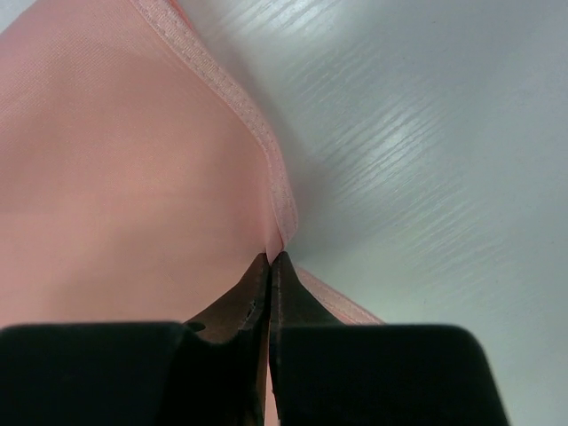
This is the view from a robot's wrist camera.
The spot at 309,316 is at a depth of 8.2 cm.
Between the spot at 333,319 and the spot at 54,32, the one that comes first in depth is the spot at 333,319.
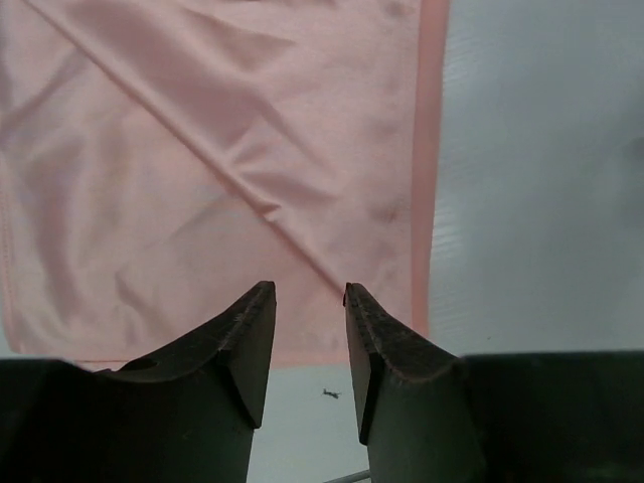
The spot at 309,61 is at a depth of 21.7 cm.
